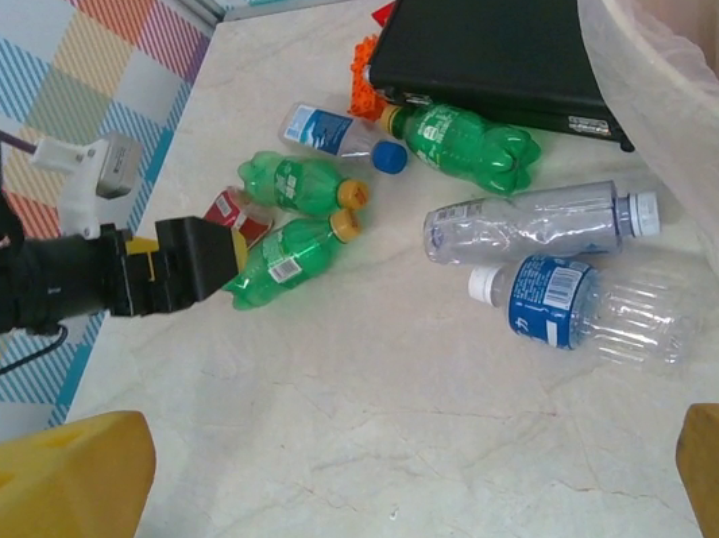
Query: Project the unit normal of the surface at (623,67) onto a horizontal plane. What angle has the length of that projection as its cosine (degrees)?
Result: 15
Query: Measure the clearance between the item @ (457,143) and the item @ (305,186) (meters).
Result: 0.053
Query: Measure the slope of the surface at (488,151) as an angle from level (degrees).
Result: 19
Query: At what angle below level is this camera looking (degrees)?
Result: 52
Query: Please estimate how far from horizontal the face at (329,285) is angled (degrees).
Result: 0
